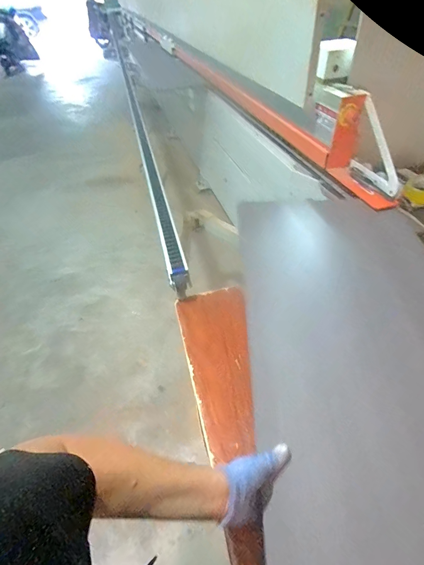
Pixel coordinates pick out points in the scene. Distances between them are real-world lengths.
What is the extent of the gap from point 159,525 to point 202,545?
0.161 metres

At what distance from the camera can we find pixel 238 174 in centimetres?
185.1

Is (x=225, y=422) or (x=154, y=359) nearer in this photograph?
(x=225, y=422)

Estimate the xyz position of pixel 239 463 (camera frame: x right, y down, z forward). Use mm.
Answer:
(35, 234, 400)

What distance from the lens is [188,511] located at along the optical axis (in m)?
0.353

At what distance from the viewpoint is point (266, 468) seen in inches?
16.05

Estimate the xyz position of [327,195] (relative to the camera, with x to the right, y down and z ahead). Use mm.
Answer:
(357, -270, 954)

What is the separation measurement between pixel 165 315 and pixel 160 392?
400 mm

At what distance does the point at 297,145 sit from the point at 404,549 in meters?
1.128

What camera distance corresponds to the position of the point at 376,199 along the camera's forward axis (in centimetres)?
83.8

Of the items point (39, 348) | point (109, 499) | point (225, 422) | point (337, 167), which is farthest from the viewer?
point (39, 348)

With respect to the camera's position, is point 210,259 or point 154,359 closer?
point 154,359

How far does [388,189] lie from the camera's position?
839 millimetres

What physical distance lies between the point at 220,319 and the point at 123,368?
3.422 ft

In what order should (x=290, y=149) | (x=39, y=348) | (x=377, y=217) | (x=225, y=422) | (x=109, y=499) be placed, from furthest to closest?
(x=39, y=348)
(x=290, y=149)
(x=377, y=217)
(x=225, y=422)
(x=109, y=499)

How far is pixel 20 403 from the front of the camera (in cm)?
158.5

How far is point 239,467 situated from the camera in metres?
0.394

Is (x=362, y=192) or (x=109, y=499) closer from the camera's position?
(x=109, y=499)

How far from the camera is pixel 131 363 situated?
1.569 m

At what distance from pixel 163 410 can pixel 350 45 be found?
4.852 feet

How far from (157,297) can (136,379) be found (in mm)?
443

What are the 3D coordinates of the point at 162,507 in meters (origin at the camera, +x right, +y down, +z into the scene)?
(-0.055, 0.251, 0.344)

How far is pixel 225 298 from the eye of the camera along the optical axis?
0.726 m
